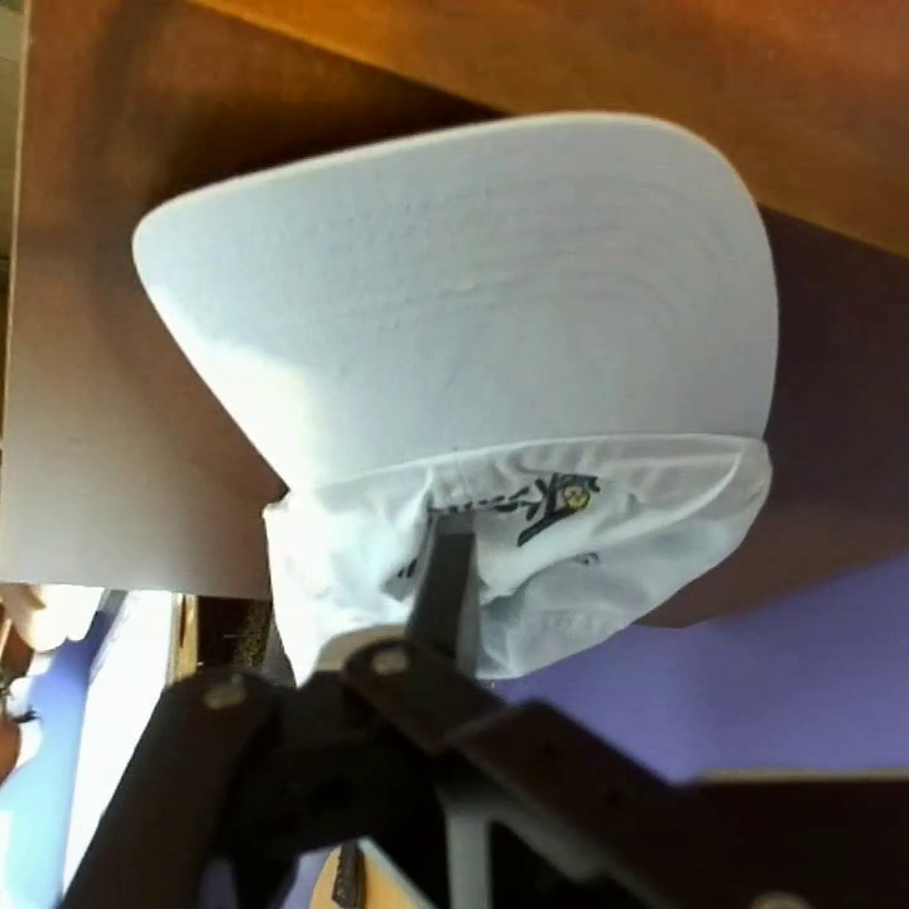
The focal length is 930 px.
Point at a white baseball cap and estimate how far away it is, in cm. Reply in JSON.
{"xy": [463, 301], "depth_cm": 18.7}
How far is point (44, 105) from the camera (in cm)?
17.0
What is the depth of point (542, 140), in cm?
17.1
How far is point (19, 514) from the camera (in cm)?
35.6
